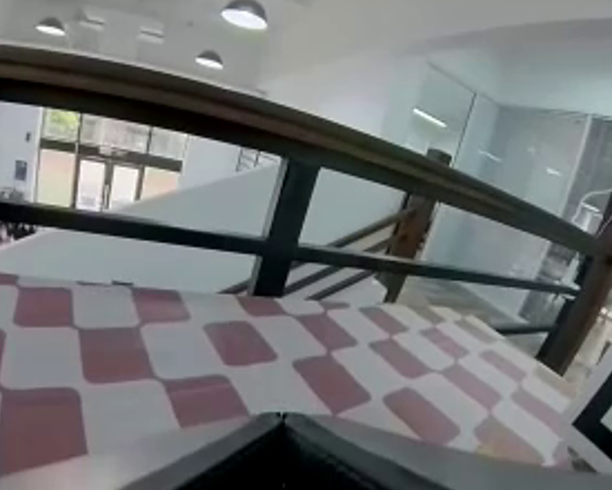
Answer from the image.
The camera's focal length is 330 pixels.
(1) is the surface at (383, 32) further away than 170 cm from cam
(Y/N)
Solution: Y
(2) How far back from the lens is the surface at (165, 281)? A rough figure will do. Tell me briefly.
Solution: Somewhere near 200 cm.
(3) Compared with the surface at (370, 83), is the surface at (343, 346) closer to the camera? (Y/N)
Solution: Y
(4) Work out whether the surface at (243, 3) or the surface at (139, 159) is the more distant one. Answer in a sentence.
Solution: It would be the surface at (139, 159).
